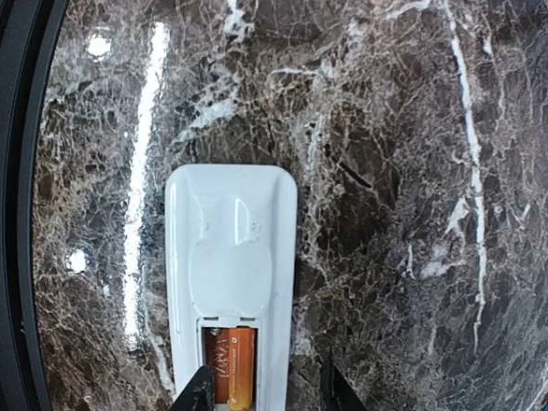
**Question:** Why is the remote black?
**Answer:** It isn't black; it's white.

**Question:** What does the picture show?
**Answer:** A white remote control lies face down on a brown marbled surface with its battery compartment open, and dark gripper fingers reach in at the bottom edge.

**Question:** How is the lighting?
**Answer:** Bright lights reflect off the glossy surface, leaving a long white streak and a few glare spots.

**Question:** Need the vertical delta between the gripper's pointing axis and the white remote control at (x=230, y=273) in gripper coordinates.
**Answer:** 21 millimetres up

